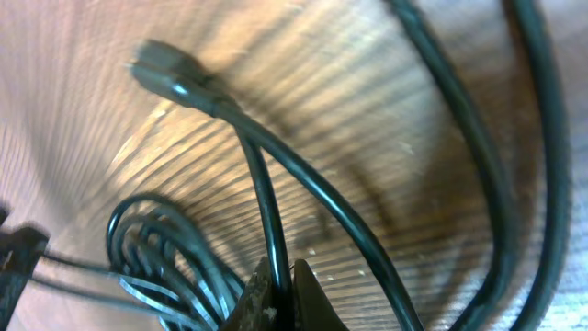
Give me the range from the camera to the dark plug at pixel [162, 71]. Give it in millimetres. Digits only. 119
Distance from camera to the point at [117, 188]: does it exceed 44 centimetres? no
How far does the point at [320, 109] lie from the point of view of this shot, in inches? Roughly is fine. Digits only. 4
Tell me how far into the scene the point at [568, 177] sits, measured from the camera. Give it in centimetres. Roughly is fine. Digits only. 7
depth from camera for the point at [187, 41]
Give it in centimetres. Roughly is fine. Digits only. 11
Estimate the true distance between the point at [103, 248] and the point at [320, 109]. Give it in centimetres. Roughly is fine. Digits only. 21
